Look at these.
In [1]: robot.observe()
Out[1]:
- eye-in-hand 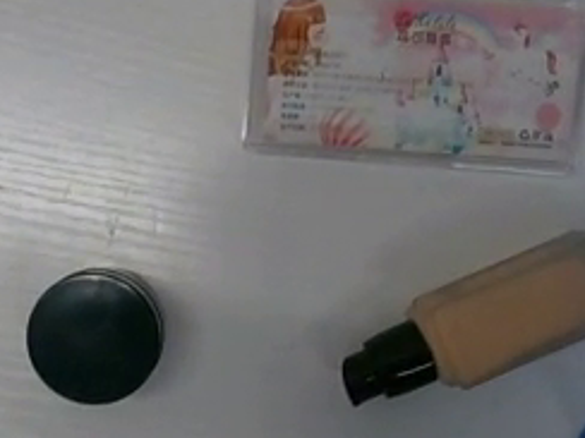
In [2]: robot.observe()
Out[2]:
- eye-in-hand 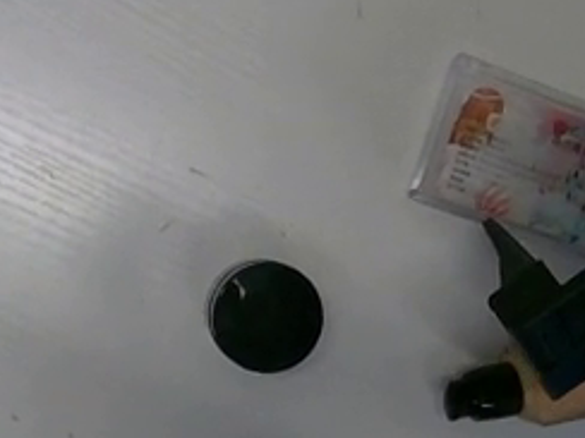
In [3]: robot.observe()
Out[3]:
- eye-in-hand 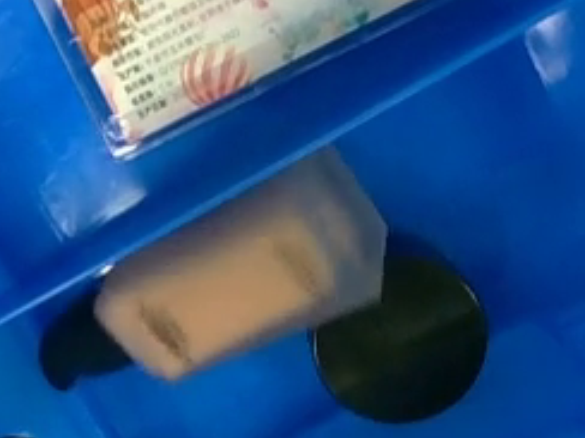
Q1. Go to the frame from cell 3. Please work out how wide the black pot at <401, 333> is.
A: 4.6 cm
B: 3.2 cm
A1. A

